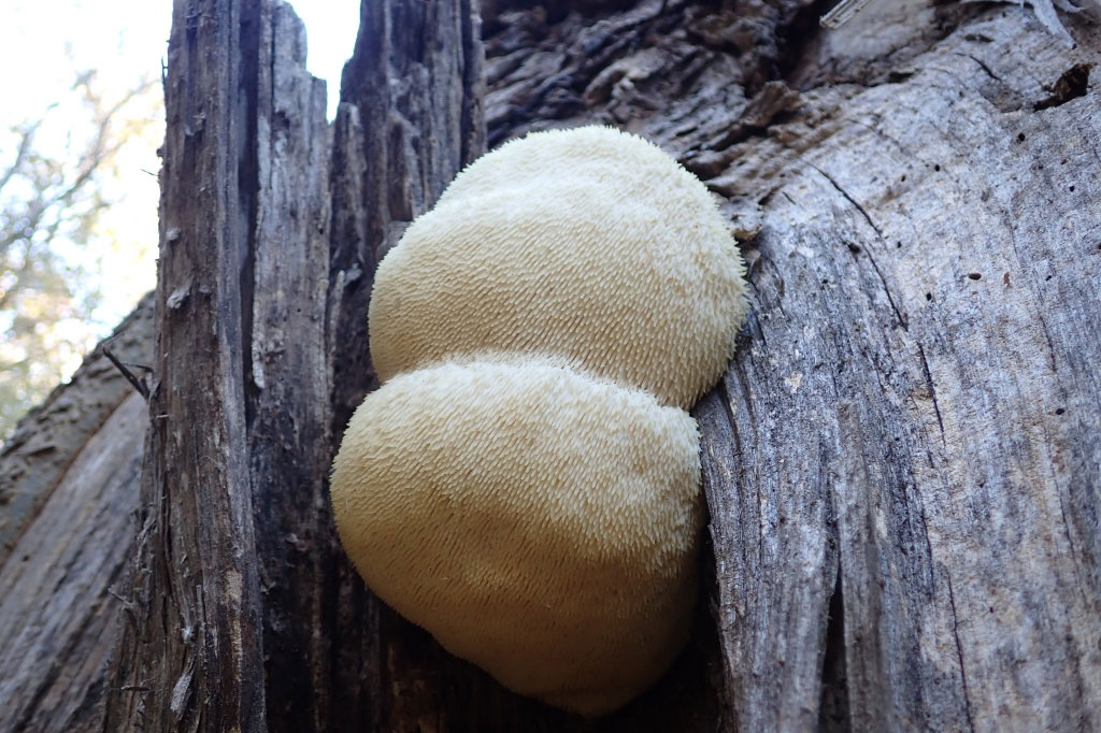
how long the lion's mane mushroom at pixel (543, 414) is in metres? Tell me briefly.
The physical length of the lion's mane mushroom at pixel (543, 414) comes to roughly 0.220 metres.
